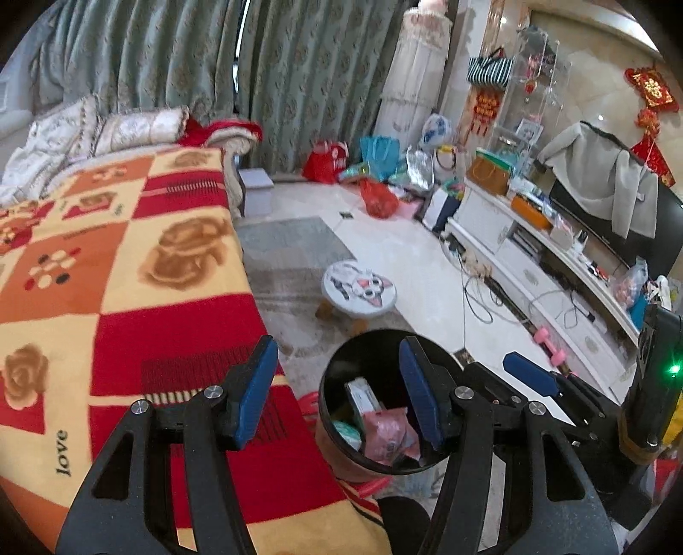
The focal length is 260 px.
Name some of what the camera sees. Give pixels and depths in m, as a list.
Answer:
- blanket (128,256): 0.337 m
- bin (363,359): 0.387 m

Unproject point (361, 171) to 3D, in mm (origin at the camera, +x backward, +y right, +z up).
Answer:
(-1957, 182, 854)

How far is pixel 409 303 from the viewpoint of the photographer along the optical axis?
116.6 centimetres

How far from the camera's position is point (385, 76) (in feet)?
5.847

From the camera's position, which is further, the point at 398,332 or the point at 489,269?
the point at 489,269

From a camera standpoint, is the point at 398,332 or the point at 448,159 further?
the point at 448,159

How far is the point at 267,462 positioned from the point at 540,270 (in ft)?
5.003

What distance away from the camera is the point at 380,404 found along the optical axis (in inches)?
16.51

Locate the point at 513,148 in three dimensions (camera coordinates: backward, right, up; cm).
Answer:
(-131.8, 117.4, 87.7)

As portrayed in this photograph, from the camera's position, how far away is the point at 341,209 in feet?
5.728

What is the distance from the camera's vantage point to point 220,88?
4.266 feet

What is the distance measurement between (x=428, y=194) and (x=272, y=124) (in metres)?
1.336

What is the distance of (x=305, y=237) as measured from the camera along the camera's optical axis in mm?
1380

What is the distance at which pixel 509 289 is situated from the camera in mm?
1319

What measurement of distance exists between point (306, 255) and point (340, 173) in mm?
1156

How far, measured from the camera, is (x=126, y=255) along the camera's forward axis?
33.9cm

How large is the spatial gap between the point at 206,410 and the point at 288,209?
5.339ft

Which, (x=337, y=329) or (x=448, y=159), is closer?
(x=337, y=329)
